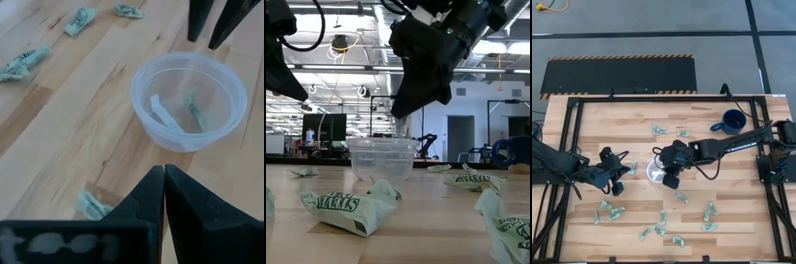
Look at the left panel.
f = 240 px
<question>What's the forward offset of the wrapper located at <90, 204> from the fingertips along the tool axis? Roughly is fine.</question>
<answer>Approx. 8 cm</answer>
<question>Work out how far left or right the wrapper located at <90, 204> is from the claw. Roughly is fine.</question>
<answer>Left 6 cm</answer>
<question>Give the up/down error between the gripper's forward axis and the wrapper located at <90, 204>, measured in the wrist camera view. Roughly is fine.</question>
<answer>Down 7 cm</answer>
